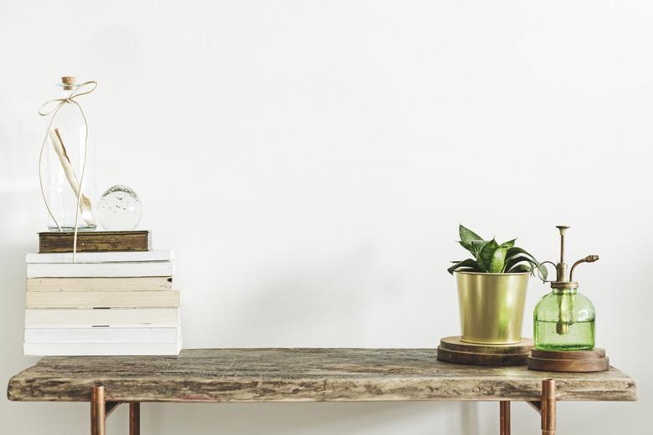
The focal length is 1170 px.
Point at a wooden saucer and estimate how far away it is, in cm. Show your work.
Location: (483, 352)
Opposite edges: (438, 350), (527, 354)
Span in the image = sqrt((527 - 438)^2 + (354 - 350)^2) = 89 px
Actual span: about 13.1 cm
Distance from the camera = focal length * actual span / span in the image = 1170 * 13.1 / 89 = 172.2 cm
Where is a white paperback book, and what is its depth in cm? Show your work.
Location: (102, 349)
Opposite edges: (23, 349), (181, 349)
Span in the image = 181 - 23 = 158 px
Actual span: about 23.8 cm
Distance from the camera = focal length * actual span / span in the image = 1170 * 23.8 / 158 = 176.2 cm
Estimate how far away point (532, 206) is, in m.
1.956
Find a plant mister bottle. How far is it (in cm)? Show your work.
Location: (565, 310)
Opposite edges: (562, 349), (568, 227)
Span in the image = sqrt((568 - 562)^2 + (349 - 227)^2) = 122 px
Actual span: about 17.7 cm
Distance from the camera = focal length * actual span / span in the image = 1170 * 17.7 / 122 = 169.7 cm
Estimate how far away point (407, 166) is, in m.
1.959
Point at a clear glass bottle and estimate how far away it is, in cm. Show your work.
Location: (69, 167)
Opposite edges: (66, 77), (71, 229)
Span in the image = sqrt((71 - 66)^2 + (229 - 77)^2) = 152 px
Actual span: about 24.2 cm
Distance from the camera = focal length * actual span / span in the image = 1170 * 24.2 / 152 = 186.3 cm
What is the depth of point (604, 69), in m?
1.959
